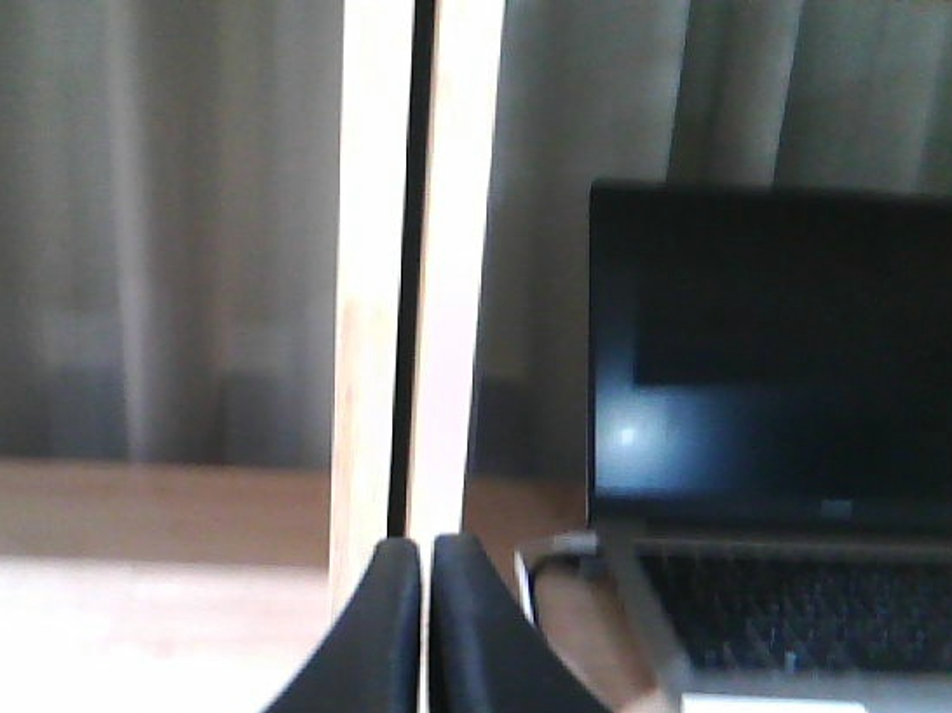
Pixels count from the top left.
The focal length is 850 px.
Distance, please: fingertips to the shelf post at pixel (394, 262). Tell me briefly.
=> From the end effector fingertips to the shelf post at pixel (394, 262) it is 0.137 metres.
